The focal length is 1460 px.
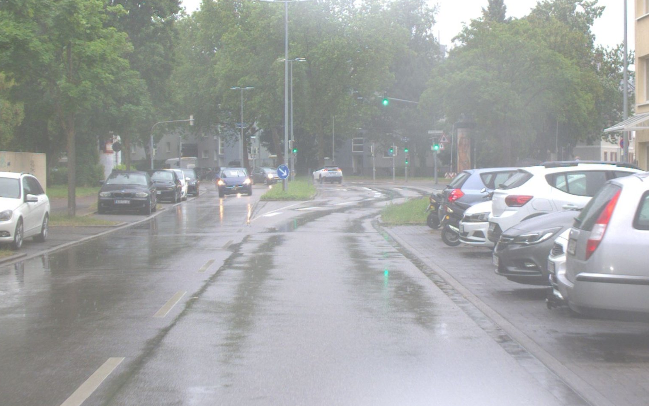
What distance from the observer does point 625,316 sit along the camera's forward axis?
11.8m

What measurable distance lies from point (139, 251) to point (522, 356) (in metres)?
36.0

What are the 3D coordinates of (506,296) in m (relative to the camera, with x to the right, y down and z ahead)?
(2.10, 1.07, 16.87)

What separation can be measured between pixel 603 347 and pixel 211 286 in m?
7.14

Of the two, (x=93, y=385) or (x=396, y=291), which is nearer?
(x=93, y=385)

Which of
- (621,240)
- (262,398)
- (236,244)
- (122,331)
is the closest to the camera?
(262,398)

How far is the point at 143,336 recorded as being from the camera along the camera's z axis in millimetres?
13104

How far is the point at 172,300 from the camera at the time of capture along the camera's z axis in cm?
1627

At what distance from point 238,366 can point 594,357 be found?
2919 millimetres

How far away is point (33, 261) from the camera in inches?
1067

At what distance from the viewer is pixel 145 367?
36.0 feet

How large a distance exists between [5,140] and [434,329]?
44206mm

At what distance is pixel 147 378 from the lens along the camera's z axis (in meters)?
10.6

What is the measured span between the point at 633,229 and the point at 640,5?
1396 inches

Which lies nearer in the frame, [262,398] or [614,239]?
[262,398]

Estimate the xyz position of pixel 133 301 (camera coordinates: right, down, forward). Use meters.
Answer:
(-2.15, 1.10, 16.37)

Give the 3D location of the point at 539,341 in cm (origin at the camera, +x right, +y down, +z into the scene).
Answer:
(187, 119, 1269)

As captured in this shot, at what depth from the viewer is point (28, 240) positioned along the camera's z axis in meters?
26.9

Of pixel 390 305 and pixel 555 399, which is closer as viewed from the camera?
pixel 555 399

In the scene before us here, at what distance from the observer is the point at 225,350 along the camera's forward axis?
12.0 meters

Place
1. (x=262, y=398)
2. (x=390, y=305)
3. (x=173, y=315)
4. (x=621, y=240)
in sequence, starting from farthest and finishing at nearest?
(x=390, y=305), (x=173, y=315), (x=621, y=240), (x=262, y=398)

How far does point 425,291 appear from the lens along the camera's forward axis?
17.8 metres

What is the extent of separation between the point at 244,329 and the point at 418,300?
364 cm
